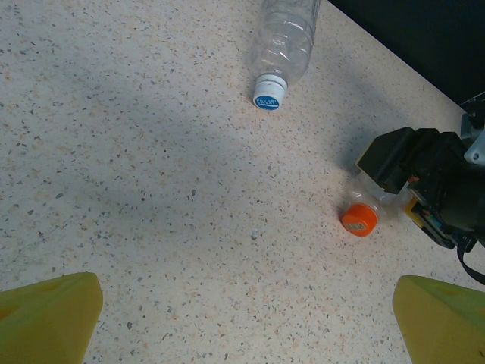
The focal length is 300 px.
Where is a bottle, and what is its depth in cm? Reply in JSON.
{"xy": [283, 39], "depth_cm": 28.4}
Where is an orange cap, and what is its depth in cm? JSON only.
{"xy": [359, 220], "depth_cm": 28.7}
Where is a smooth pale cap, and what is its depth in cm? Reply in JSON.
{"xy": [270, 89], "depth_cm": 28.2}
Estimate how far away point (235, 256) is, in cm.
24.0
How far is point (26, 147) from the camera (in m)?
0.19
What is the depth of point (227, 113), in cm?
28.9
